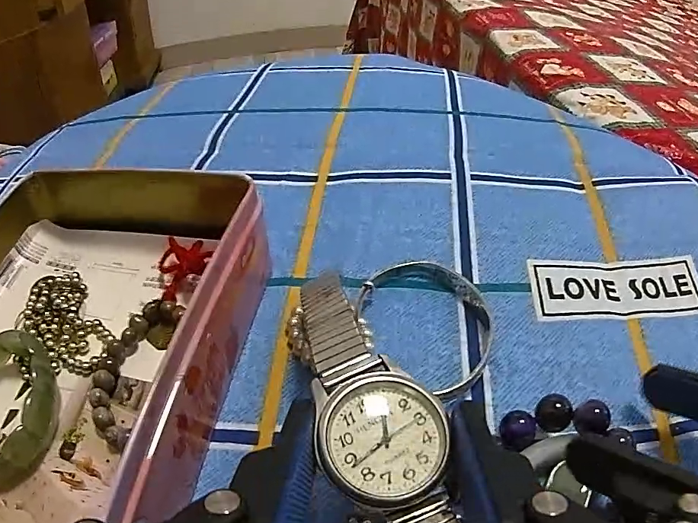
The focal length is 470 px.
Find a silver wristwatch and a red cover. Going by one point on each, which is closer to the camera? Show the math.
Silver wristwatch: pixel (383, 429), depth ≈ 11.0 cm
Red cover: pixel (637, 58), depth ≈ 48.5 cm
Comparison: 11.0 < 48.5
Answer: silver wristwatch
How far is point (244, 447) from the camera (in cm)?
15.7
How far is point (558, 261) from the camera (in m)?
0.220
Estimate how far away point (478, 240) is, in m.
0.230
